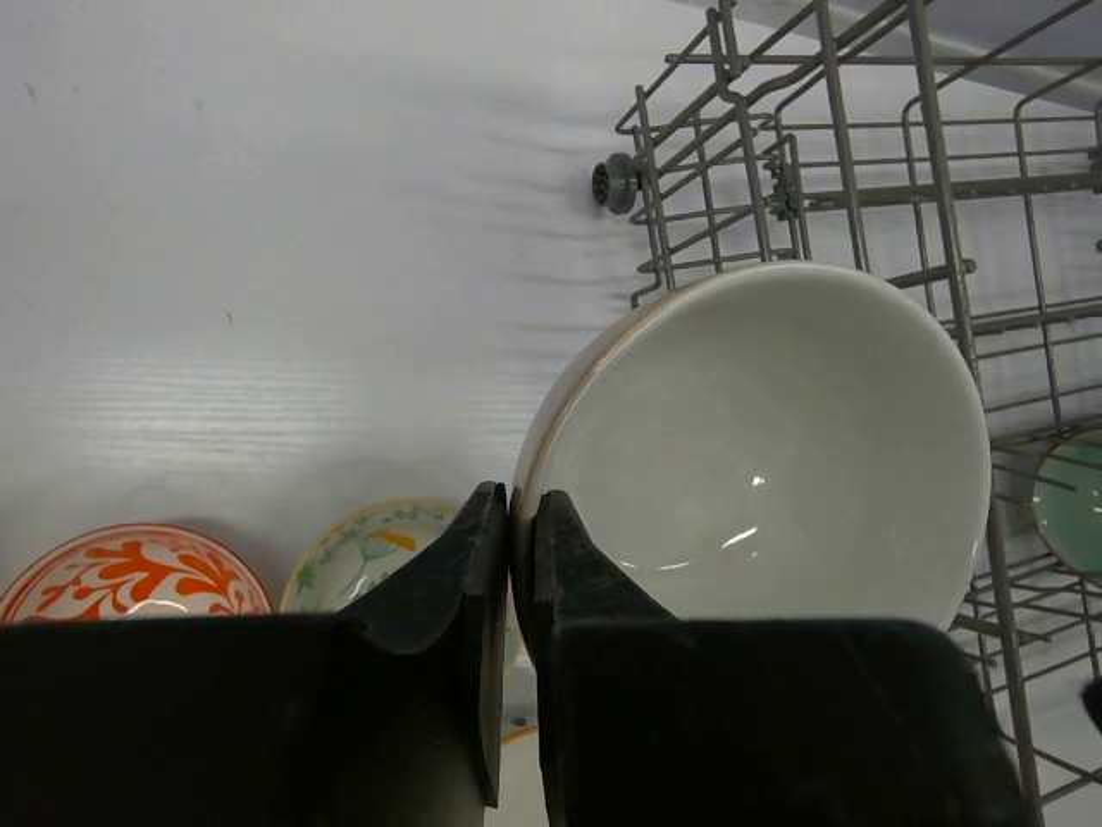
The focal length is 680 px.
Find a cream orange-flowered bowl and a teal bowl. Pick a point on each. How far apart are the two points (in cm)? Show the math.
Cream orange-flowered bowl: at (135, 569), depth ~ 32.2 cm
Teal bowl: at (1070, 516), depth ~ 48.2 cm
Gap in the image plane ~ 57.5 cm
Depth gap = 48.2 - 32.2 = 16.0 cm
Straight-line distance = sqrt(gap in the image plane**2 + depth gap**2) = sqrt(57.5**2 + 16.0**2) = 59.7 cm
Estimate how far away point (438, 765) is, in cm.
6.4
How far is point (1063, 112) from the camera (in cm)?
52.9
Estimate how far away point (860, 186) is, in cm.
47.1
